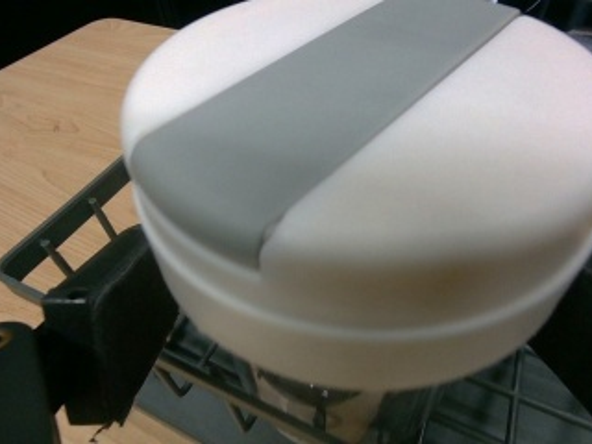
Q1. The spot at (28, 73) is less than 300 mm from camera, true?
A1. no

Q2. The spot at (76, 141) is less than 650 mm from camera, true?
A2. yes

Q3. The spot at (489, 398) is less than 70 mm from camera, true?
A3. no

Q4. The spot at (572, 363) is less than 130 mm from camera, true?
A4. yes

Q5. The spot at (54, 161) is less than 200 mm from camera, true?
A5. no

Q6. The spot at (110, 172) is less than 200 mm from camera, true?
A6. yes

